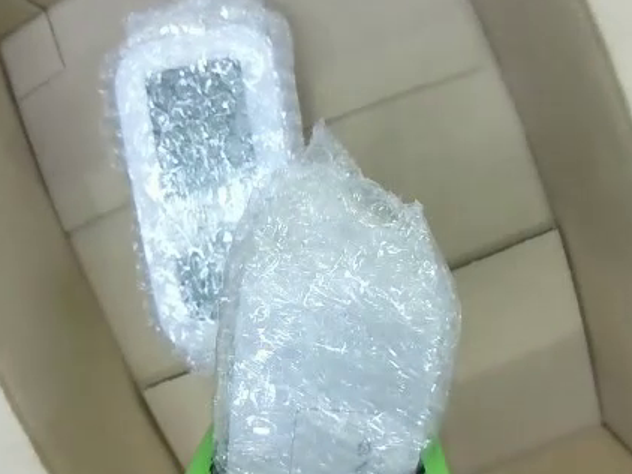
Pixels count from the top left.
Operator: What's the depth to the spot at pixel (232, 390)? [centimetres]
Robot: 11.5
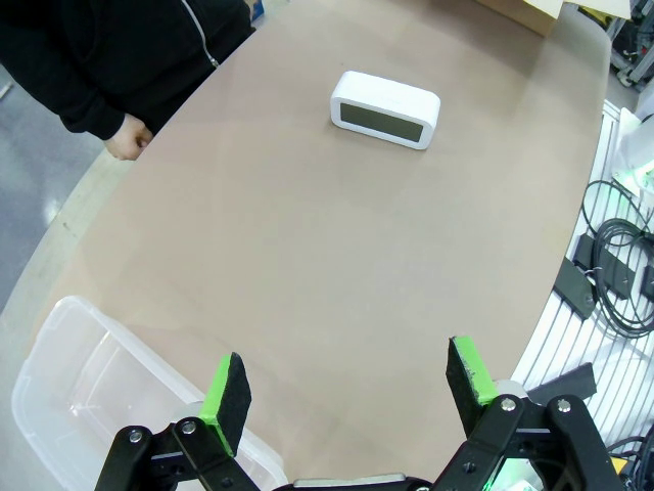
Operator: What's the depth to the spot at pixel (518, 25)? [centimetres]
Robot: 55.0
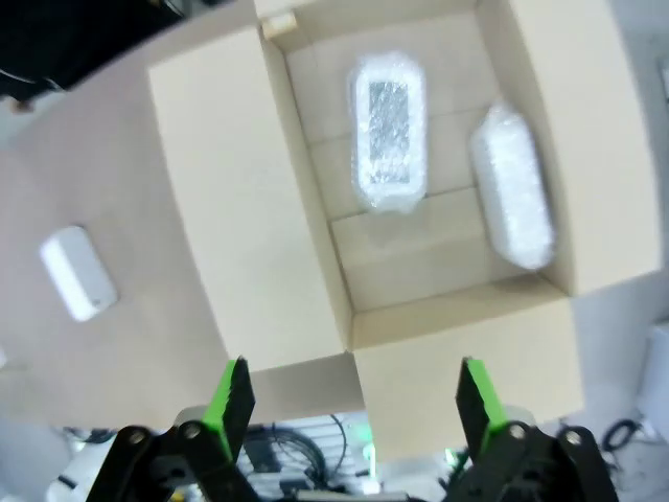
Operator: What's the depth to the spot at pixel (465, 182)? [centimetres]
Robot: 43.4
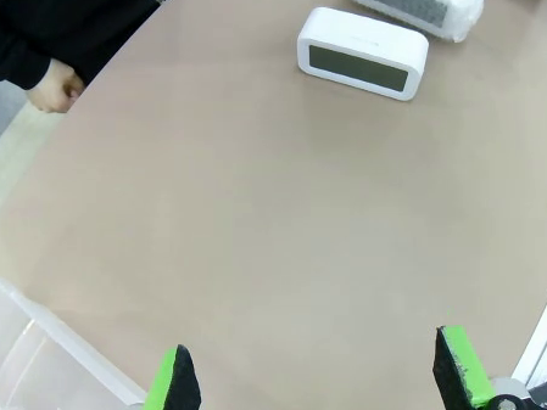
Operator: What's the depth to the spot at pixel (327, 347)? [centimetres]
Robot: 40.8
